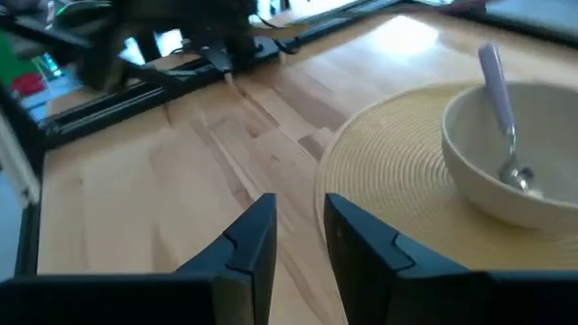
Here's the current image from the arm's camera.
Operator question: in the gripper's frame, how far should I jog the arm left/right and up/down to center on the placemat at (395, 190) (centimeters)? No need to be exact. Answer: right: 11 and down: 9
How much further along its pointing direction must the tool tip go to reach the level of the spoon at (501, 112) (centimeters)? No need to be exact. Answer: 19
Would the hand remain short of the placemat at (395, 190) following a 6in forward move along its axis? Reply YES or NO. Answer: YES.
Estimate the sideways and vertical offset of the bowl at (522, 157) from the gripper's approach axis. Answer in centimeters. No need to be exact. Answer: right: 23 and down: 5
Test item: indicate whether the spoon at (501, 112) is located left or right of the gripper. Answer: right
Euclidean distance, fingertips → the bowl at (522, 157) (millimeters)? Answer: 294
